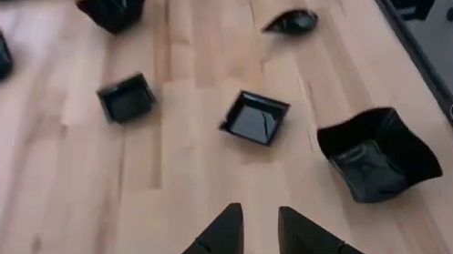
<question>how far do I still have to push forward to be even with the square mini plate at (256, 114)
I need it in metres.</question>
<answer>0.239 m.</answer>
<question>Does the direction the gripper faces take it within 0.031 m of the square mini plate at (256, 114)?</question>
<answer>Yes.</answer>
